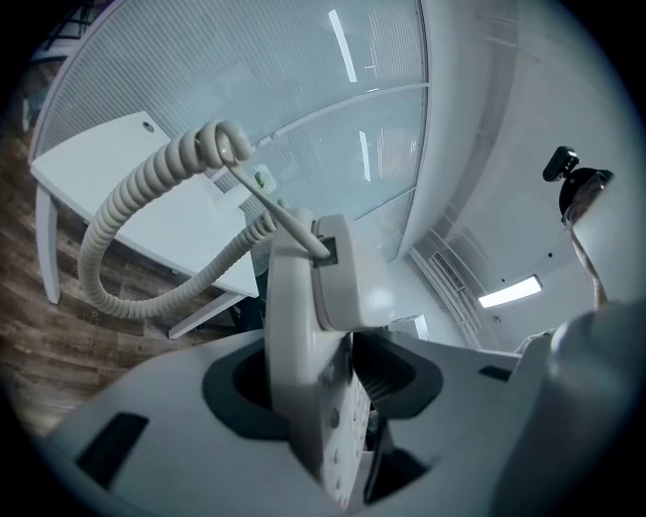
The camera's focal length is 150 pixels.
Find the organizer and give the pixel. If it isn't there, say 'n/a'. n/a
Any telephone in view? Yes.
